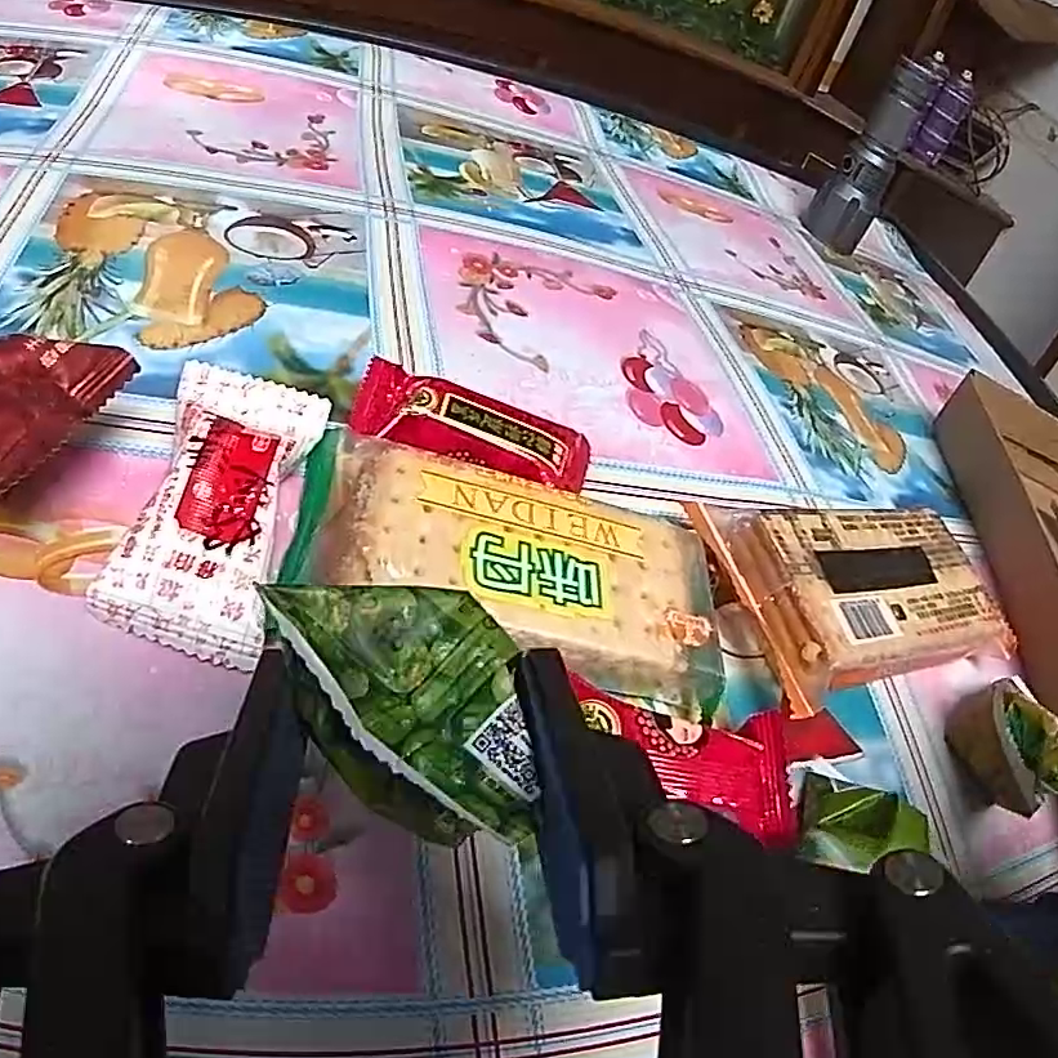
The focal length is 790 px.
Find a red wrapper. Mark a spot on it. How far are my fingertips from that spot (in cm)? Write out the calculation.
Where the fingertips would meet: pixel (410, 670), depth ~ 13.1 cm
Red wrapper: pixel (424, 413), depth ~ 21.0 cm
Ahead = object depth - fingertip depth = 21.0 - 13.1 = 7.9 cm
Right of the fingertips ~ 0.4 cm
Down from the fingertips ~ -4.8 cm
Total distance = sqrt(ahead**2 + right**2 + down**2) = sqrt(7.9**2 + 0.4**2 + (-4.8)**2) = 9.3 cm
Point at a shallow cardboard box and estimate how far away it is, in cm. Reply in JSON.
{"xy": [1047, 476], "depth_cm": 34.3}
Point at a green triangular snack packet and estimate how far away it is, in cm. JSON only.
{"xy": [416, 668], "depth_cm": 10.7}
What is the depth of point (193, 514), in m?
0.167
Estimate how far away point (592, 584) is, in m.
0.179
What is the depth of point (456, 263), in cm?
30.8
